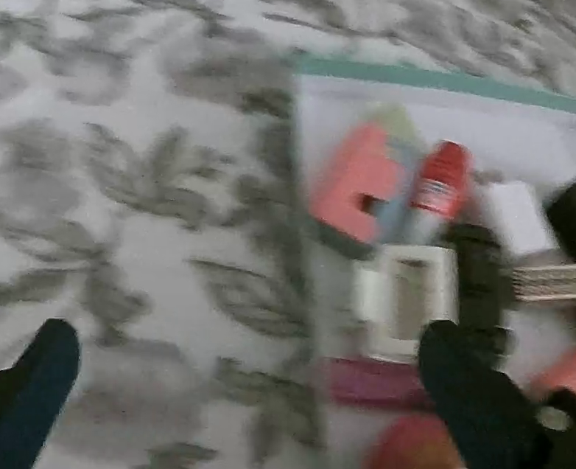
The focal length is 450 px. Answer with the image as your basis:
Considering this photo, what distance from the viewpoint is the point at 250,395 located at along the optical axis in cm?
18.9

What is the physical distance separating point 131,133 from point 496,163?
224 millimetres

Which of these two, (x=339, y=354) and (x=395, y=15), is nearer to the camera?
(x=339, y=354)

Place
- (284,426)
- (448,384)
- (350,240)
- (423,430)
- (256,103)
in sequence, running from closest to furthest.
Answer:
(448,384), (423,430), (284,426), (350,240), (256,103)

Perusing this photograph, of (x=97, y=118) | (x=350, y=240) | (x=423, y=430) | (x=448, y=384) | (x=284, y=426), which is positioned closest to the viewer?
(x=448, y=384)

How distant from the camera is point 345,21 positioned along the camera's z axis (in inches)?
11.70

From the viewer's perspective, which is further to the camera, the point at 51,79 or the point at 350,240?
the point at 51,79

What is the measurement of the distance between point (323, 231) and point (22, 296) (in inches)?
5.73

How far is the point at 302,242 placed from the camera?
225 mm

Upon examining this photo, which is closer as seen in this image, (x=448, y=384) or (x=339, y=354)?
(x=448, y=384)

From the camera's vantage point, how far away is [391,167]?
22.6cm

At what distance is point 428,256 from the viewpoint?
19.9cm

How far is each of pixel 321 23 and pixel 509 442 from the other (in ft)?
0.955

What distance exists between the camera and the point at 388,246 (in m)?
0.203

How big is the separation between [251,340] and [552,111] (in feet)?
0.893

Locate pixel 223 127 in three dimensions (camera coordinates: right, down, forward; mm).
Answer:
(-35, -59, 244)

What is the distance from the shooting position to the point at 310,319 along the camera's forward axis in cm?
20.9

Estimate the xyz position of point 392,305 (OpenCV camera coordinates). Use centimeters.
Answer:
(4.6, 3.1, 19.2)

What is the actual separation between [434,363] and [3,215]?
0.205 meters

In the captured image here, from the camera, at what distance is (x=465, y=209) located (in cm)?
23.5

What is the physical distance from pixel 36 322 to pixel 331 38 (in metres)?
0.242

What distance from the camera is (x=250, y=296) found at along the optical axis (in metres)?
0.208

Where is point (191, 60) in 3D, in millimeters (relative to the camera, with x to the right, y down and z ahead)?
(-58, -106, 257)
